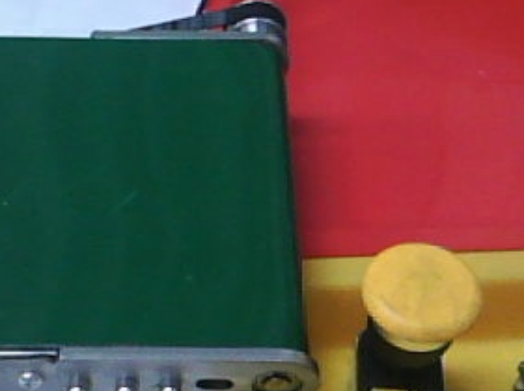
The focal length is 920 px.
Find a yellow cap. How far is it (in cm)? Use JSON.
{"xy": [422, 298], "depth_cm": 28.4}
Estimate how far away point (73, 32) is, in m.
0.486
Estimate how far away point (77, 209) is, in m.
0.314
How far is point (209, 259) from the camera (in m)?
0.302
